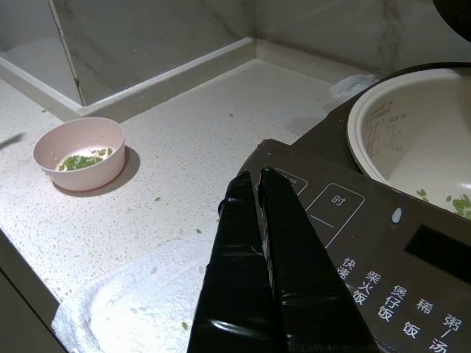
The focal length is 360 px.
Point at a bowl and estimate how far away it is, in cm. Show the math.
Pixel: (81, 135)
Opposite edges: (35, 160), (124, 149)
Size in pixels = sqrt((124 - 35)**2 + (160 - 149)**2) = 90 px
True size ~ 11.9 cm
Depth = focal length * true size / size in pixels = 360 * 11.9 / 90 = 47.6 cm
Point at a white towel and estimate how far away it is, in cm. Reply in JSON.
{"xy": [118, 329], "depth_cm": 32.5}
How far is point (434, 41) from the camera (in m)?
0.541
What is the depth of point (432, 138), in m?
0.349
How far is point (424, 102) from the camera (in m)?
0.327
